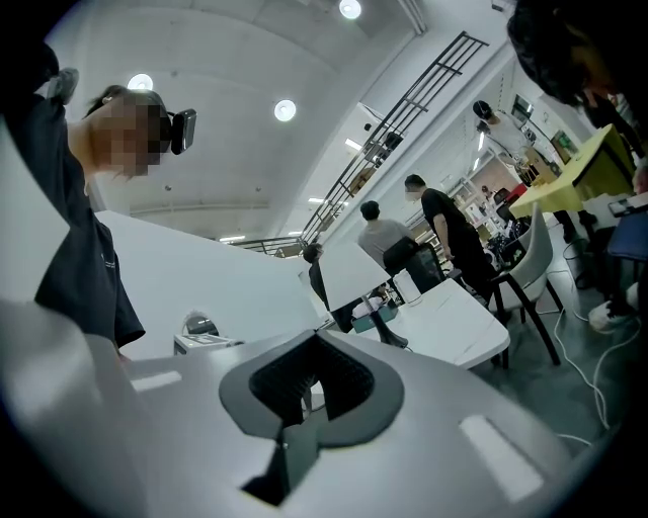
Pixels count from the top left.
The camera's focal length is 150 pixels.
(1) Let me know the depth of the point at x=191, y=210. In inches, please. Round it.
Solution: 180in
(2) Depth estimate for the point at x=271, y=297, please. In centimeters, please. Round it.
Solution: 227cm
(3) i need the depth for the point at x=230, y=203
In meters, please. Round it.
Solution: 5.24m
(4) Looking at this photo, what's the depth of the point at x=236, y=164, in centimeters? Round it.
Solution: 410cm
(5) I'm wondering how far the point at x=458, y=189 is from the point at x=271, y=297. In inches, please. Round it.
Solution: 158in
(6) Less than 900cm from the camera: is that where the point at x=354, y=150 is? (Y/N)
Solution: Y
